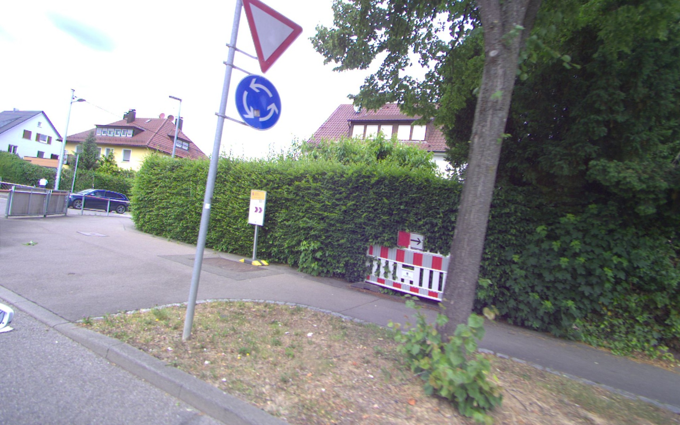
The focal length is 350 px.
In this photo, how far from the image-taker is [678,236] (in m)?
5.35

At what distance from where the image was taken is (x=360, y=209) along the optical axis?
25.5ft

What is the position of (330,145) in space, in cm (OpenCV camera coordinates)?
(-37, -245, 1153)

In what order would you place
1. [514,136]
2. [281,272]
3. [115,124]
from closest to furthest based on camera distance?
[514,136] < [281,272] < [115,124]

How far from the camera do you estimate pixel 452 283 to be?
3165 millimetres

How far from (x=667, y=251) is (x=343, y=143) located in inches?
317

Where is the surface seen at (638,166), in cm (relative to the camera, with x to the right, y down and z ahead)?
(404, -73, 476)

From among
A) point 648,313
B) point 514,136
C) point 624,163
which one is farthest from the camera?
point 648,313

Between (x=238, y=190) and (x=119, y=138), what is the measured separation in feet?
133

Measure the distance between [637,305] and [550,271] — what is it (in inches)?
54.4

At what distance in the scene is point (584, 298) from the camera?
589 centimetres

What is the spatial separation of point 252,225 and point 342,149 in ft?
11.8

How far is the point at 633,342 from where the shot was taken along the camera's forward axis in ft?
18.7

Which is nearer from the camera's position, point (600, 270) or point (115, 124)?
point (600, 270)

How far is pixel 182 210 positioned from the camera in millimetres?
10843

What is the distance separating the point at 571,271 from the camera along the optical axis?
580 centimetres

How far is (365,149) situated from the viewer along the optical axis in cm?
1077

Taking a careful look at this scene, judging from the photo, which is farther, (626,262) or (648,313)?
(648,313)

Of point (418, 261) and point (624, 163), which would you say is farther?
point (418, 261)

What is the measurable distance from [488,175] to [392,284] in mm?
4687

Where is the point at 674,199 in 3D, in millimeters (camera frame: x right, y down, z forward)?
(4894, -318, 5138)

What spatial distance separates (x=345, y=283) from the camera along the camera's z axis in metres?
8.13

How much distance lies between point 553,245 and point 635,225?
135 centimetres
